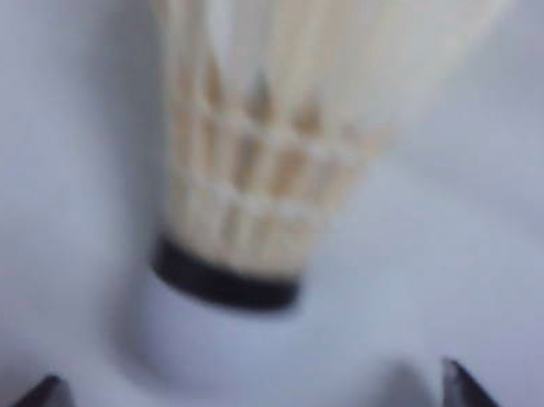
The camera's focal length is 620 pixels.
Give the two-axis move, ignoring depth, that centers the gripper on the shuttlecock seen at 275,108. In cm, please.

0.4 cm to the right, 3.9 cm up

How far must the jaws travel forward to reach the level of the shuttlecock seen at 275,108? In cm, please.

about 1.5 cm

